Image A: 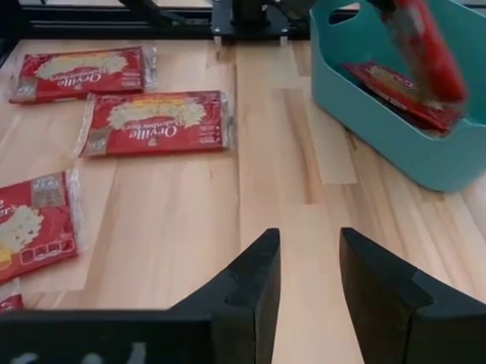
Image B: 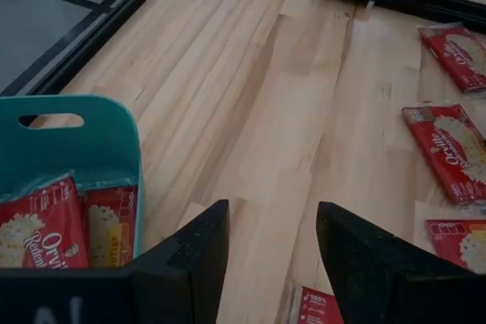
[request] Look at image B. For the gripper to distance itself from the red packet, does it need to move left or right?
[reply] Left
